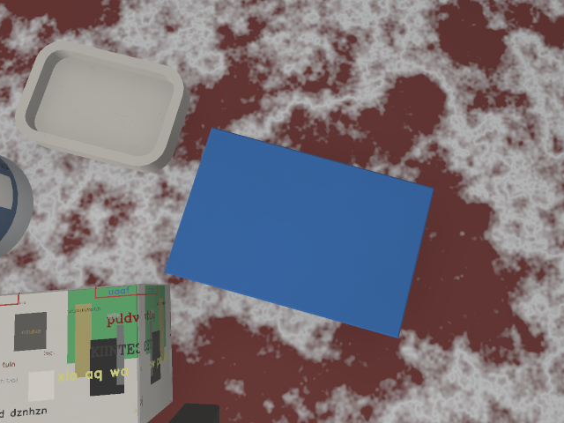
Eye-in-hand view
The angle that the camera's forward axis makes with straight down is 10°.
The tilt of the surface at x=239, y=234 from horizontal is 0°.
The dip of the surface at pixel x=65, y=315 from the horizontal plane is 0°.
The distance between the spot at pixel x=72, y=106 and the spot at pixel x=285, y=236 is 157 mm.
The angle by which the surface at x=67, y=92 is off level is 0°.
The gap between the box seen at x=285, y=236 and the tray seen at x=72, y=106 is 28 mm.
